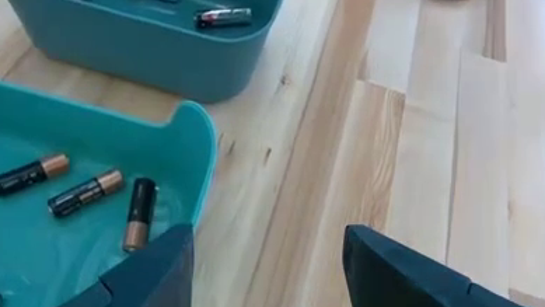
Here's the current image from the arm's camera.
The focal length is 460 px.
In which lateral direction, left or right, does the teal bin at 122,34 sit relative to the gripper?
[A] left [B] right
=> A
Tool tip moves 4.7 inches along its heading. Still short of the teal bin at 122,34 afterwards?
[A] Yes [B] No
=> A
